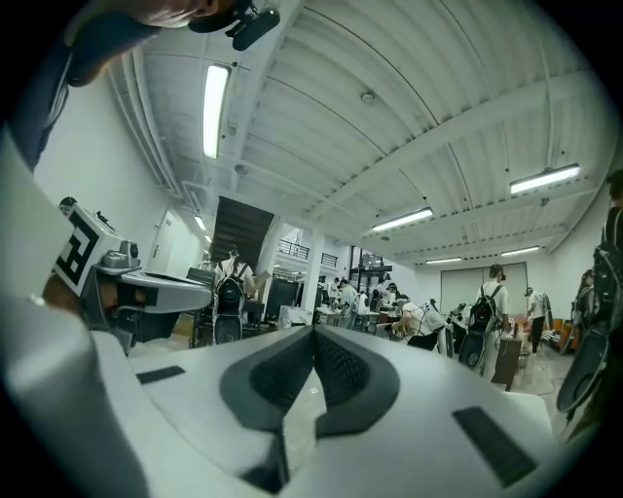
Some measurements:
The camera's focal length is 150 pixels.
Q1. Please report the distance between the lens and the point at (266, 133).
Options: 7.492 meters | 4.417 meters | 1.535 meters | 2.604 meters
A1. 1.535 meters

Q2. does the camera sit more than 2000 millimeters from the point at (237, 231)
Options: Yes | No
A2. Yes

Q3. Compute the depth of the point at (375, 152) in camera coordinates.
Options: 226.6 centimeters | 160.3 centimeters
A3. 160.3 centimeters

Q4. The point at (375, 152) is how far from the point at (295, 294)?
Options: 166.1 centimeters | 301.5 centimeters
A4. 301.5 centimeters

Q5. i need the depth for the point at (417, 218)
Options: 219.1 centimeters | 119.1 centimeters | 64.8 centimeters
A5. 219.1 centimeters

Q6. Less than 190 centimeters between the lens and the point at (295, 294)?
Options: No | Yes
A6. No

